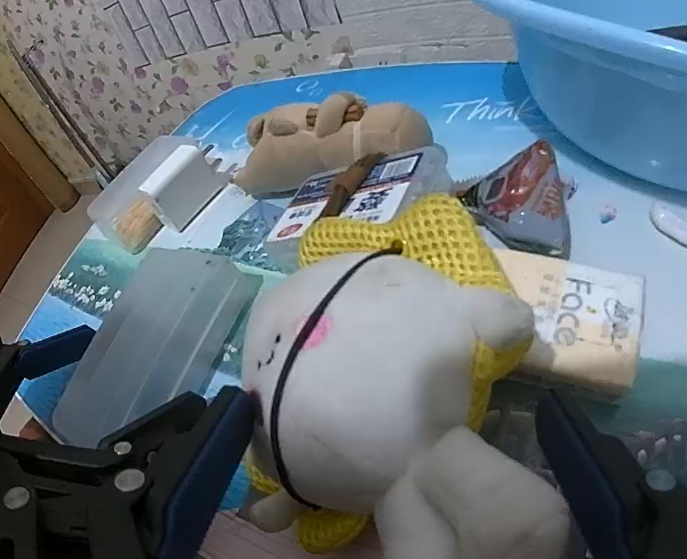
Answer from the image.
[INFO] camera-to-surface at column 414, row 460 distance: 9.3 cm
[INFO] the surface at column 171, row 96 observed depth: 107.5 cm
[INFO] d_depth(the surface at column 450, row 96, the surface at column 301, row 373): 17.4 cm
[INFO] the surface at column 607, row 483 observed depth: 6.6 cm
